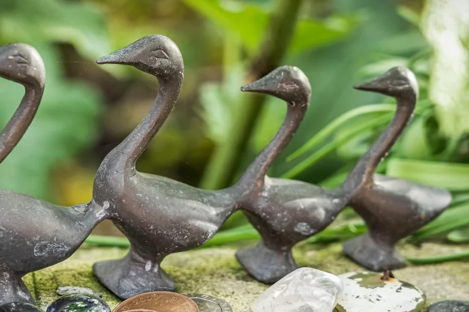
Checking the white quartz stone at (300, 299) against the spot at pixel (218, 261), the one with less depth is the white quartz stone at (300, 299).
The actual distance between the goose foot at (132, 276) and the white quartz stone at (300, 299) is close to 52mm.
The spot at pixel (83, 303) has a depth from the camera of 278mm.
